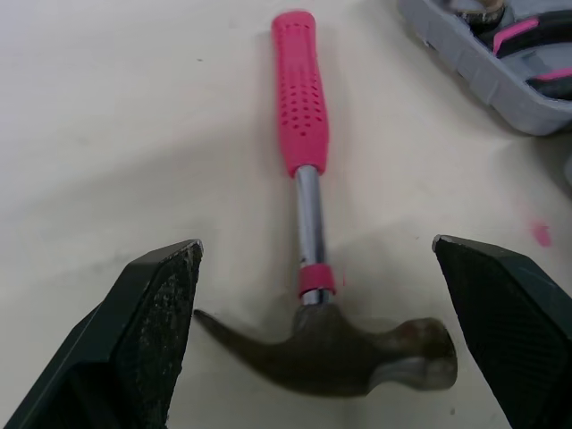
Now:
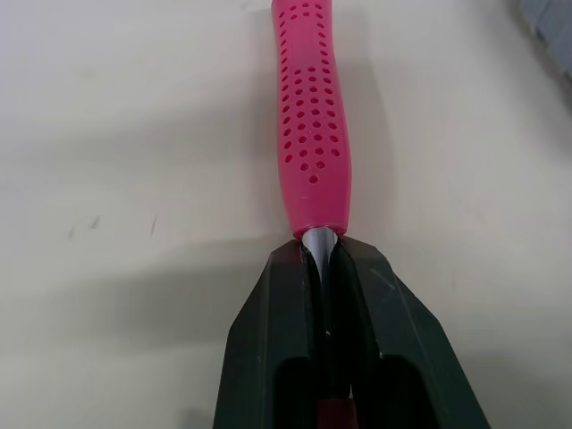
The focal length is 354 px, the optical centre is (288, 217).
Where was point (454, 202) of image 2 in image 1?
[398, 176]
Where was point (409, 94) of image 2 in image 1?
[346, 106]
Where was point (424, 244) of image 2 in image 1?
[385, 210]
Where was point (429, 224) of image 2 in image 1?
[384, 196]
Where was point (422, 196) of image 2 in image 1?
[374, 177]
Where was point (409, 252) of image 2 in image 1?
[375, 219]
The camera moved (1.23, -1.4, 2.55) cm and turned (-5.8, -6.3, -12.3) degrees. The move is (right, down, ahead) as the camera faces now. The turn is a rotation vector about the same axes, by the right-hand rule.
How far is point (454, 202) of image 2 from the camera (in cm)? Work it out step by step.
In image 1: (398, 176)
Lens distortion: small
Corrected for the turn = (398, 176) rotated by (5.8, 6.3, 12.3) degrees = (455, 167)
Shift in y = 167 − 202 = -35 px
Pixels from centre = 167 − 217 = -50 px
Depth = (focal length × move down − pixels from centre × move ahead) ÷ shift = (354 × (-1.4) − (-50) × 2.55) ÷ (-35) = (-495.6 − (-127.5)) ÷ (-35) = -368.1 ÷ (-35) = 10.5 cm
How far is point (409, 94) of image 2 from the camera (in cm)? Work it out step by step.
In image 1: (346, 106)
Lens distortion: small
Corrected for the turn = (346, 106) rotated by (5.8, 6.3, 12.3) degrees = (418, 82)
Shift in y = 82 − 94 = -12 px
Pixels from centre = 82 − 217 = -135 px
Depth = (focal length × move down − pixels from centre × move ahead) ÷ shift = (354 × (-1.4) − (-135) × 2.55) ÷ (-12) = (-495.6 − (-344.25)) ÷ (-12) = -151.35 ÷ (-12) = 12.6 cm
